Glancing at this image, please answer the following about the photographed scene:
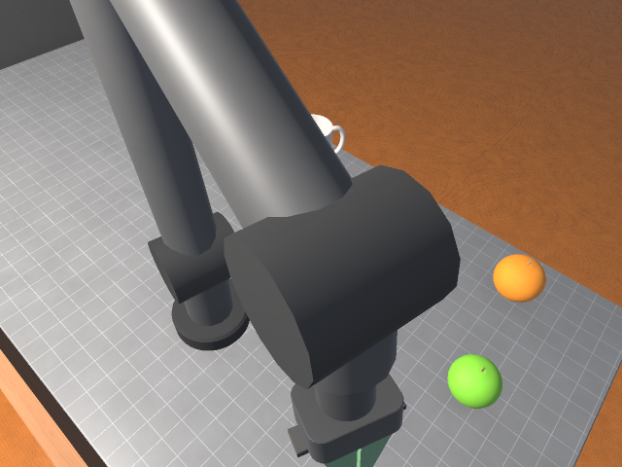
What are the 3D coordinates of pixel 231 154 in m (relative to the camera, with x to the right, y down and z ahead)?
(-0.042, -0.042, 0.241)

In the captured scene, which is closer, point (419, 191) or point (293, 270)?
point (293, 270)

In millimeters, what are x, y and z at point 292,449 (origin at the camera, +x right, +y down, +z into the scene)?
(-25, 286, 601)

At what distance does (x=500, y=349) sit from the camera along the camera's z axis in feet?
2.31

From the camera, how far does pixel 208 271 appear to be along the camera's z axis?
22.48 inches

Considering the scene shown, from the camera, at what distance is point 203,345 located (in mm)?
672

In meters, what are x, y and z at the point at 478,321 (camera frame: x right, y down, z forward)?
(0.272, 0.143, 0.737)

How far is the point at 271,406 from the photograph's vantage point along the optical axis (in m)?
0.64

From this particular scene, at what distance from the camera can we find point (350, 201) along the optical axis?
0.761 ft

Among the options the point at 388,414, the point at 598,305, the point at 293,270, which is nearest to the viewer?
the point at 293,270

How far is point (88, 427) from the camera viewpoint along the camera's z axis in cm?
61.1

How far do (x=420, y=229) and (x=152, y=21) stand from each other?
0.19 metres

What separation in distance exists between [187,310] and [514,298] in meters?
0.52

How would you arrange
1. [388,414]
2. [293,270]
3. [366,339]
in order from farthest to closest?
1. [388,414]
2. [366,339]
3. [293,270]

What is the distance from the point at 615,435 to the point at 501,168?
4.074 ft

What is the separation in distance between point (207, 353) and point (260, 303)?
19.27 inches

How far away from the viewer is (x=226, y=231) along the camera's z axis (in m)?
0.58

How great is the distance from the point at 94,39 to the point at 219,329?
16.49 inches

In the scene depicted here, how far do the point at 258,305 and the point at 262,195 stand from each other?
0.197ft

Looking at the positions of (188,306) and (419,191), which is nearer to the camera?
(419,191)

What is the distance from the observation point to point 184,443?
0.60 metres

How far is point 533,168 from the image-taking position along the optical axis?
222.4 centimetres

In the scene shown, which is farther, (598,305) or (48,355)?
(598,305)
